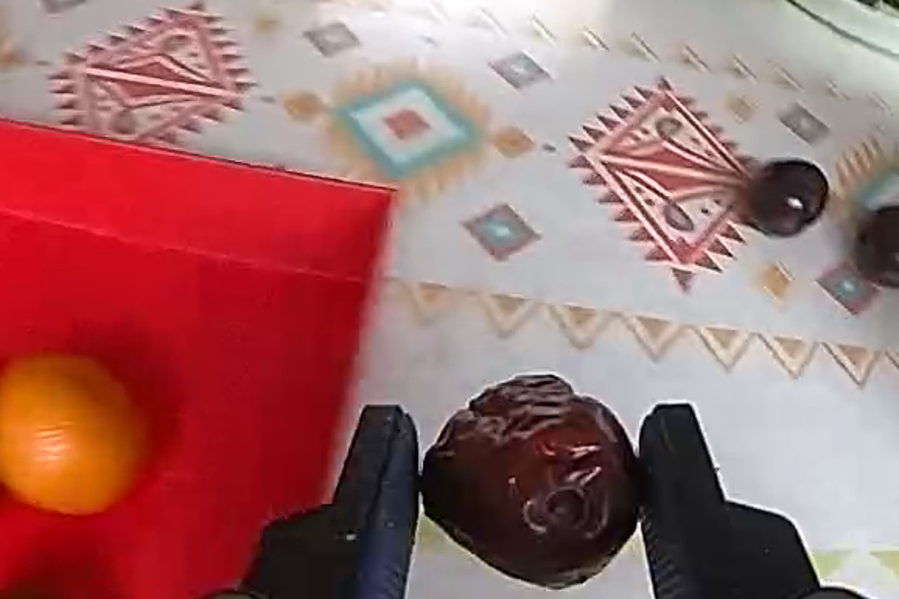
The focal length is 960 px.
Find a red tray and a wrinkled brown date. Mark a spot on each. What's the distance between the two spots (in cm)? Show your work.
Red tray: at (66, 207), depth ≈ 24.9 cm
Wrinkled brown date: at (529, 498), depth ≈ 10.6 cm
Gap in the image plane ≈ 13.5 cm
Depth gap = 24.9 − 10.6 = 14.3 cm
Distance = √(gap in the image plane² + depth gap²) = √(13.5² + 14.3²) = 19.7 cm
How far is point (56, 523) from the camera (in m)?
0.187
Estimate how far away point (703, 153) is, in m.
0.341
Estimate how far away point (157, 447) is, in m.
0.209
